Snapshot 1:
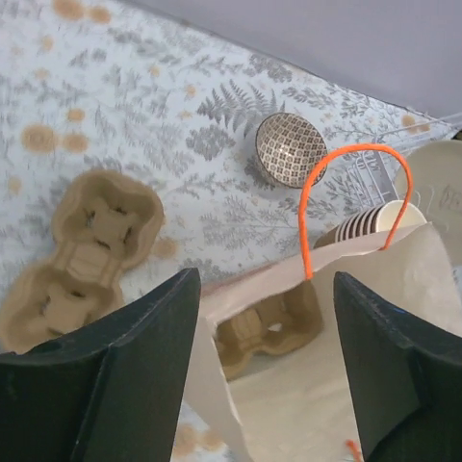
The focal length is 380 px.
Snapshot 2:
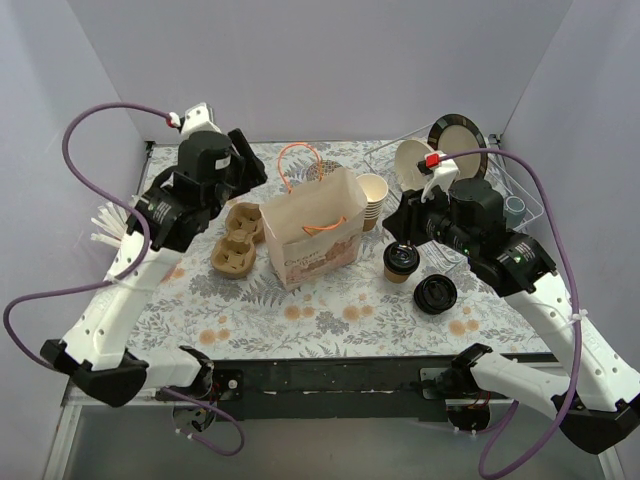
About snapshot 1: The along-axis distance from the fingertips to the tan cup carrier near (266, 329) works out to 148 mm.
